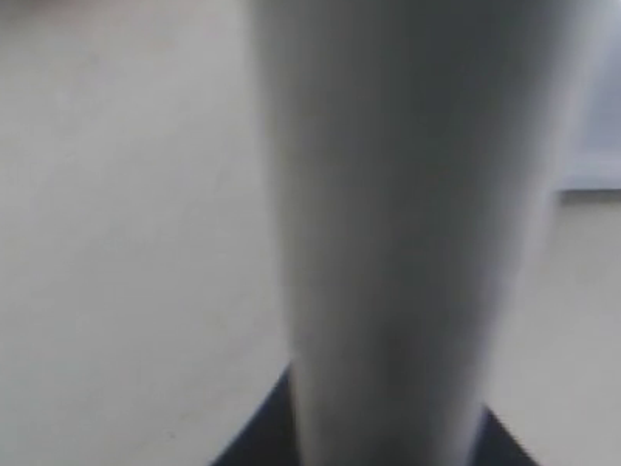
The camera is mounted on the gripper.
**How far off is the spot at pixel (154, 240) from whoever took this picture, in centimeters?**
That's 29.0 centimeters.

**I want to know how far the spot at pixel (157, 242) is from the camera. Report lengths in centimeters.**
That's 29.0 centimeters.

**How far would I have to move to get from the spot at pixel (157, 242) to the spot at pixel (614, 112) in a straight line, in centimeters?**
Approximately 20.1 centimeters.

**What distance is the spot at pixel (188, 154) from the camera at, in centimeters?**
It's about 29.4 centimeters away.

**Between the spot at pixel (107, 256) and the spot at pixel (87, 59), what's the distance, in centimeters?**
They're about 7.4 centimeters apart.

